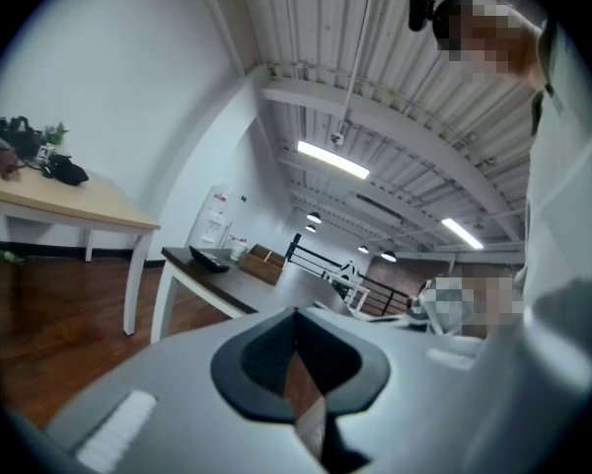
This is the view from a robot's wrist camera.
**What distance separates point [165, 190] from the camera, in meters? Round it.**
~1.18 m

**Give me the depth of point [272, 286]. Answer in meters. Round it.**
~0.60 m

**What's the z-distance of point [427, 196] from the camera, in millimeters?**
~2467 mm

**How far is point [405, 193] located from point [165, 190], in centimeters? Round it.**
~413 cm

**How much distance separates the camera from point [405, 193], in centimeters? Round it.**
~282 cm

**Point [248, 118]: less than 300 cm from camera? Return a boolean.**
True

